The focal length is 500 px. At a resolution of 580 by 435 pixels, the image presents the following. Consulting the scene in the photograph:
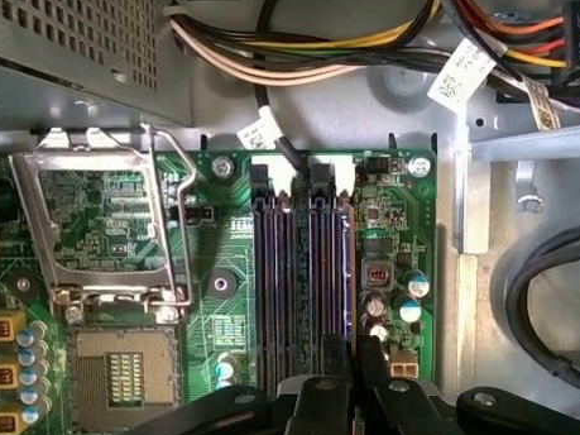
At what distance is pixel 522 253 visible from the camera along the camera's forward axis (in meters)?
0.197

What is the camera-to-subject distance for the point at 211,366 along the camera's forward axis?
194 mm

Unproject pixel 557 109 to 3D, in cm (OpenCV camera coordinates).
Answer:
(10.0, -4.1, 18.1)

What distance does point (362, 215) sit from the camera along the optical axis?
183 millimetres

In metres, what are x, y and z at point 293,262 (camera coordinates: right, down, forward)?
(0.002, 0.016, 0.181)

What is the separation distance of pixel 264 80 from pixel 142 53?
50mm

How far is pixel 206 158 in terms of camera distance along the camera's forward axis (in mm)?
185

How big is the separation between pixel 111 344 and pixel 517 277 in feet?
0.521

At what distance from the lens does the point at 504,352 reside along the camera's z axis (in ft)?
0.663

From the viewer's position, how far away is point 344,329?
0.577 ft

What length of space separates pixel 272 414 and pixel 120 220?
0.106 m

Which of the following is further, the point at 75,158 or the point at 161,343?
the point at 161,343

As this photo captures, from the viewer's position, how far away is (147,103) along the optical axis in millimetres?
144

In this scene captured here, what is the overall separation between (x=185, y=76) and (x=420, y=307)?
0.396ft

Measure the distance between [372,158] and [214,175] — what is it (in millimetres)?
58

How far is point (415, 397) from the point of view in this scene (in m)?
0.114

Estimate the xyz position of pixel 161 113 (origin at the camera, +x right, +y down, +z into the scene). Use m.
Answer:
(-0.040, -0.033, 0.157)

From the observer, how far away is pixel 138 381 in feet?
0.637

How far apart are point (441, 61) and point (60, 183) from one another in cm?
14.5
